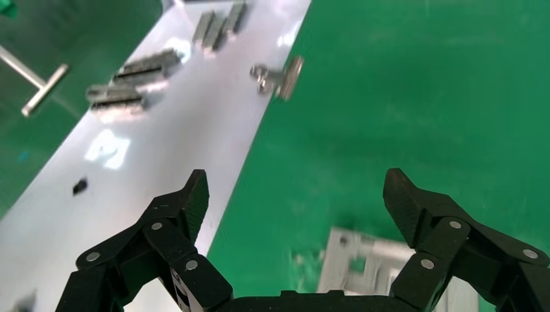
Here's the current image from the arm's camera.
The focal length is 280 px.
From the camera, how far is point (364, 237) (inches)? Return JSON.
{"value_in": 9.4}
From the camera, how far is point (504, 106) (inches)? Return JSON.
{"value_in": 10.9}
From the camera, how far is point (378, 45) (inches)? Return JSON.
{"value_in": 14.1}
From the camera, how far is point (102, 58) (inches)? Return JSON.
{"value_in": 81.9}
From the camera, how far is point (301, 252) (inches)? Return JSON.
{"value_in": 10.0}
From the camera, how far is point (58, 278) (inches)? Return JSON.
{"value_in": 15.7}
